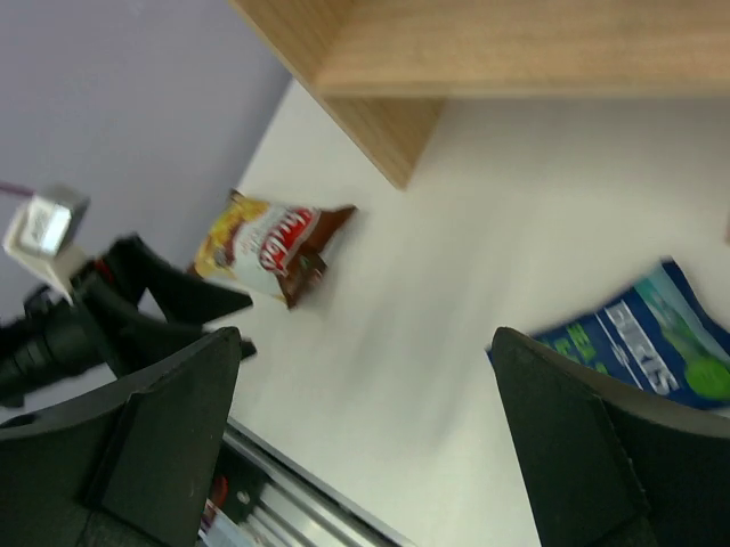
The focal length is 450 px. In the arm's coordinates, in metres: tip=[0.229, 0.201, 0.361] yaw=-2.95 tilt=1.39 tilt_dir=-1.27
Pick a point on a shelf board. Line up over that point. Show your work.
Shelf board: pixel (396, 48)
Spot straight below the gripper: (565, 446)
Error right in the picture: about -0.042 m
Error up in the picture: about 0.334 m
Picture right, in the arm's axes = (cos(yaw), sin(yaw)) = (cos(-2.95), sin(-2.95)) = (-0.982, -0.190)
Picture up, in the arm's axes = (-sin(yaw), cos(yaw)) = (0.190, -0.982)
Move = error right * picture right + error up * picture up = -0.042 * (-0.982, -0.190) + 0.334 * (0.190, -0.982) = (0.105, -0.320) m
New position = tip + move = (0.229, 0.201) + (0.105, -0.320) = (0.334, -0.119) m
Length of the move = sqrt(0.105^2 + (-0.320)^2) = 0.337 m
Lined up already (within 0.02 m)? 0.337 >= 0.02, so no
